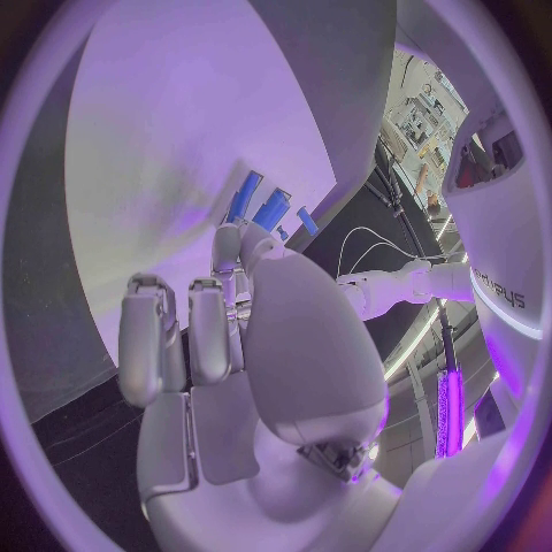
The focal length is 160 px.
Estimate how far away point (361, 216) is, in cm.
70.9
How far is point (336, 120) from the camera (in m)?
0.140
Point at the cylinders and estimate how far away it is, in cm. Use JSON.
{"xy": [270, 208], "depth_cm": 14.9}
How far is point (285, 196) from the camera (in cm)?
15.9
